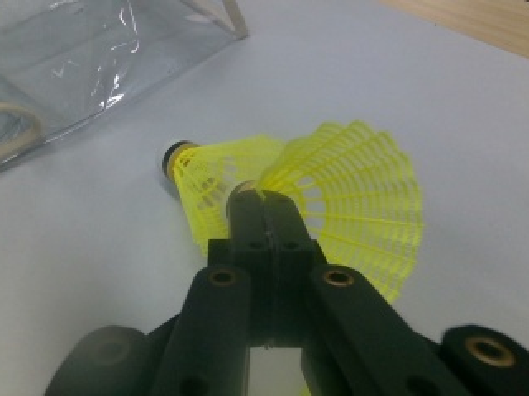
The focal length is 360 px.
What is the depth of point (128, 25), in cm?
33.5
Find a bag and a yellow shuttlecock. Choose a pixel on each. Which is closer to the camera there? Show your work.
Bag: pixel (9, 75), depth ≈ 32.0 cm
Yellow shuttlecock: pixel (341, 169), depth ≈ 15.2 cm
Compare the depths: 15.2 < 32.0
Answer: yellow shuttlecock
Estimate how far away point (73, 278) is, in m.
0.20
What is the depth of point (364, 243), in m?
0.14
